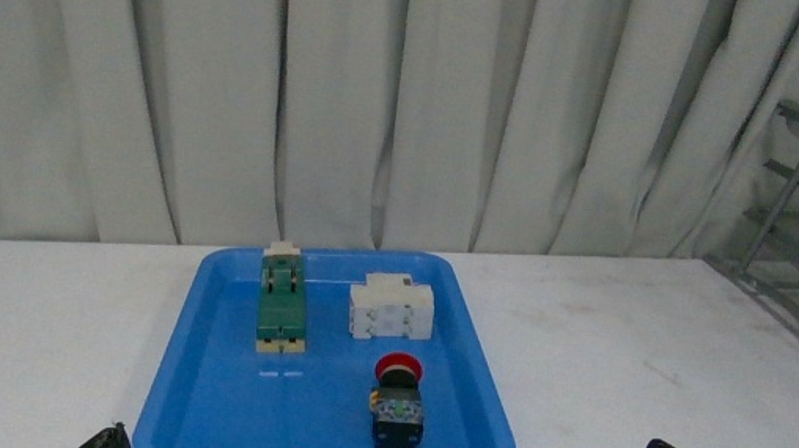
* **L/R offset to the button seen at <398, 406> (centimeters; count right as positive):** 5.1
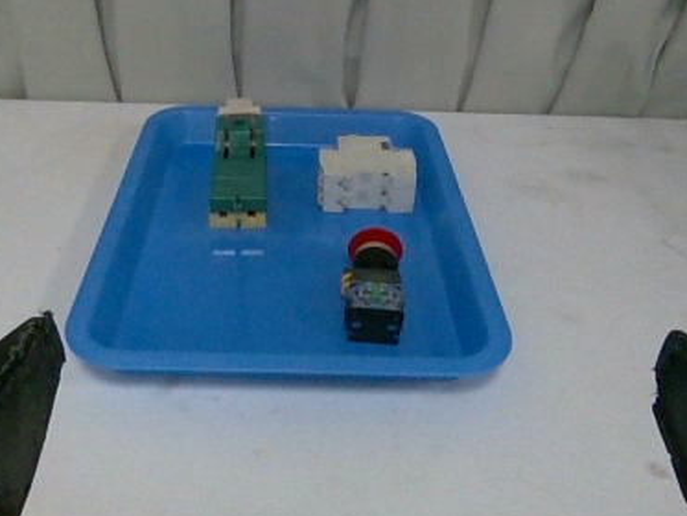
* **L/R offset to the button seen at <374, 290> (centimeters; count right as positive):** 5.1
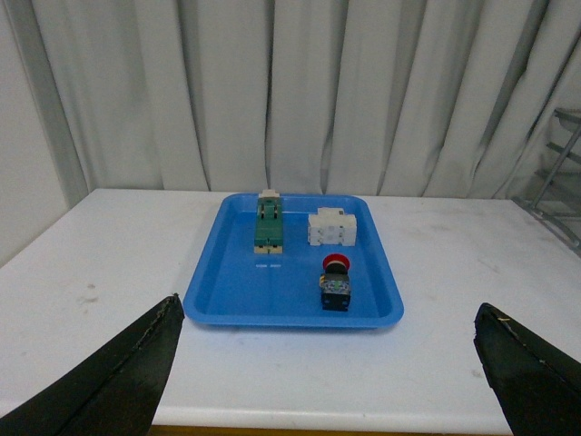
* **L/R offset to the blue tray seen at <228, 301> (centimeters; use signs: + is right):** -9.0
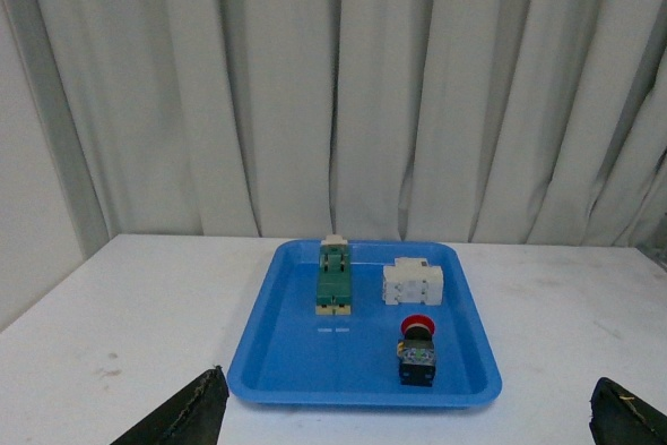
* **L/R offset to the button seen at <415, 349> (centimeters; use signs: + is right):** 4.8
